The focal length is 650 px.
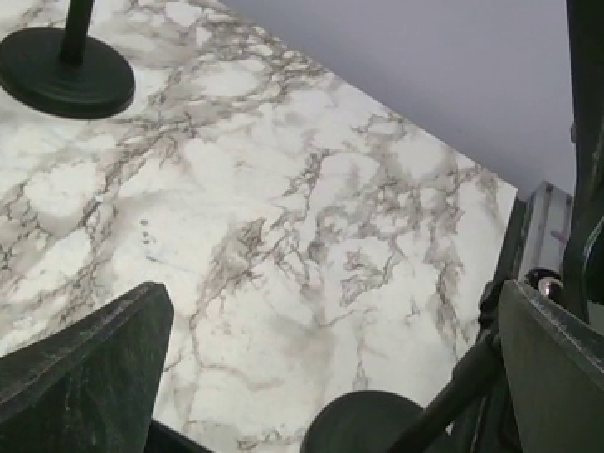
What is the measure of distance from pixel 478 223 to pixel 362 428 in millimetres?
326

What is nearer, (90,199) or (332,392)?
(332,392)

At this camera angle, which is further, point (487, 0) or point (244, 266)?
point (487, 0)

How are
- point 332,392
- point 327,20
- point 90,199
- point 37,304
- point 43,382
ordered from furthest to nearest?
point 327,20
point 90,199
point 332,392
point 37,304
point 43,382

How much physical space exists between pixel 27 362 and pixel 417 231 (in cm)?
54.4

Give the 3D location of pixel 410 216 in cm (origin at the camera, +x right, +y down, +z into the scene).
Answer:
(10.8, -1.0, 63.6)

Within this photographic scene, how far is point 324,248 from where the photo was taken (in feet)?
1.82

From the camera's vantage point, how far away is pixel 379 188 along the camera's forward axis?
0.65m

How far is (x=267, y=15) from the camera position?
0.81 m

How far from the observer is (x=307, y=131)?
0.67 metres

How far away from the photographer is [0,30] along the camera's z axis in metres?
0.59

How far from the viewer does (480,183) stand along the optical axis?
734mm

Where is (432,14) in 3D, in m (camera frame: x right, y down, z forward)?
(0.149, -0.242, 0.727)

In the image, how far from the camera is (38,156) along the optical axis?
503mm

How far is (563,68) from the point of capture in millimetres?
699

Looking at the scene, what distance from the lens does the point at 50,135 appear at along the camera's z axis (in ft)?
1.72

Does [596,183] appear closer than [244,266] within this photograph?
Yes

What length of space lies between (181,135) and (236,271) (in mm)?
155

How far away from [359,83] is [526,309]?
713 mm

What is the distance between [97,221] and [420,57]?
1.460 feet

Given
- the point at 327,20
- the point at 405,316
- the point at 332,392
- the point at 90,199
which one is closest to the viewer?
the point at 332,392

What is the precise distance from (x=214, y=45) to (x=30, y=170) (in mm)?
292

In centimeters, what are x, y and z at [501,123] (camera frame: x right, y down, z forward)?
(24.0, -12.3, 75.9)
